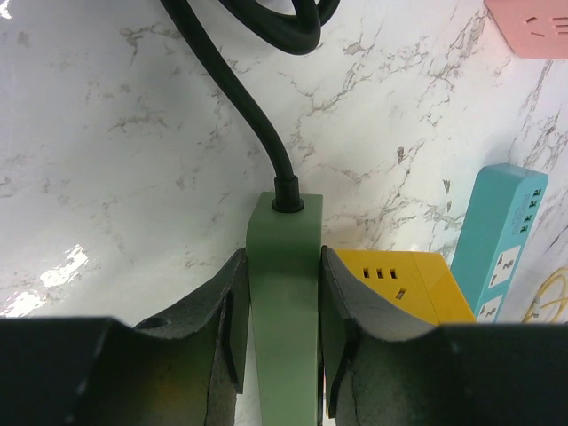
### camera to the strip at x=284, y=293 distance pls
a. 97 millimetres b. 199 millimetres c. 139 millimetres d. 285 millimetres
c. 139 millimetres

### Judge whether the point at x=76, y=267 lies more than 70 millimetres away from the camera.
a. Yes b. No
a. Yes

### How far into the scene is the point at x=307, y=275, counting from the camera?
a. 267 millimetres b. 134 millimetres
b. 134 millimetres

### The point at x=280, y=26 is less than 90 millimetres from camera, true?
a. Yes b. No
b. No

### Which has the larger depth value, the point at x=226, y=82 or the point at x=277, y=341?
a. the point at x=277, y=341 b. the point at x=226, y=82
a. the point at x=277, y=341

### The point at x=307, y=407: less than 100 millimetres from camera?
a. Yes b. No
b. No

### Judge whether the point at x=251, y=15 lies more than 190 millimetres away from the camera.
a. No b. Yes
a. No

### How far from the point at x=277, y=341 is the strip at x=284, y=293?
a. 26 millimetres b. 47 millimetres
a. 26 millimetres

